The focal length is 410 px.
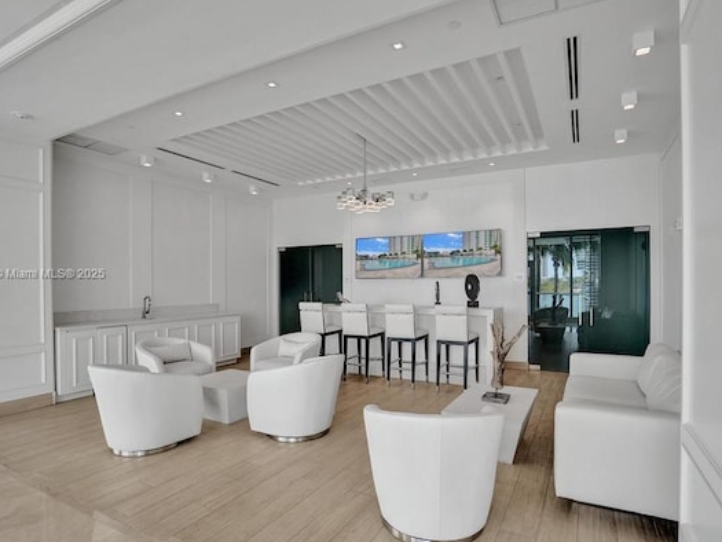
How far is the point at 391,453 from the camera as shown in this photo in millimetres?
2200

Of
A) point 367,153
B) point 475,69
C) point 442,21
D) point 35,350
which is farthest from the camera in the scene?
point 367,153

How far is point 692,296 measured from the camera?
1554mm

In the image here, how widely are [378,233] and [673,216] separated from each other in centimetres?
455

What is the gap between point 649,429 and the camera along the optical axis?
2.24 metres

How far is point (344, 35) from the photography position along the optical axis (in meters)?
2.79

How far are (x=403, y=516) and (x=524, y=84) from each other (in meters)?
3.96

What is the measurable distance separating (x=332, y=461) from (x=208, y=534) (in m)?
1.14

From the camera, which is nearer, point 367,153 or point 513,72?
point 513,72

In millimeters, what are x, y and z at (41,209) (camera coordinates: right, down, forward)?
(-3809, -729, 4930)

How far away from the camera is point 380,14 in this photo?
8.49ft

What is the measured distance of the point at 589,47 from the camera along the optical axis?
3161 mm

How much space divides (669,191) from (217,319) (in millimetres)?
6896

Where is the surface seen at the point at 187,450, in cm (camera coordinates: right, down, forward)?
(-149, 155, 353)

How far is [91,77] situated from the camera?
3.47 metres

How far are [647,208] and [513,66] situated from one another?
3.52 metres

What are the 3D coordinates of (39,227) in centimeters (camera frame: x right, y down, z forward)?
(-383, -51, 491)

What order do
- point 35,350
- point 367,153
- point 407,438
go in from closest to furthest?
1. point 407,438
2. point 35,350
3. point 367,153

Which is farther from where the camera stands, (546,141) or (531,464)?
(546,141)

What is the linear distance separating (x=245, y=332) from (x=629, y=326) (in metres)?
6.80

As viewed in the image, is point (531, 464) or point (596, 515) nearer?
point (596, 515)

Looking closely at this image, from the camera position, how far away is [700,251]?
1.46m

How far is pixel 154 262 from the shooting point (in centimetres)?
680
